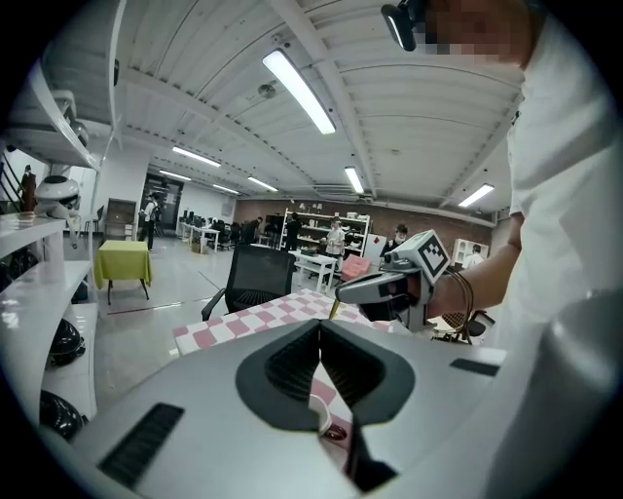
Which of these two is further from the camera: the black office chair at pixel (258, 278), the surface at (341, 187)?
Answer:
surface at (341, 187)
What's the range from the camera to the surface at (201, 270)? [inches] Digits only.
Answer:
111
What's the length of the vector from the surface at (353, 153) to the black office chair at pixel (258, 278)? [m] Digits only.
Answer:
2.90
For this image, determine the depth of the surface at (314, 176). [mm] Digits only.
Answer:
4193
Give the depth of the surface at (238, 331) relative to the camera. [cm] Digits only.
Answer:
45
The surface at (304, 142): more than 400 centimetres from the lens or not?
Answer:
nope
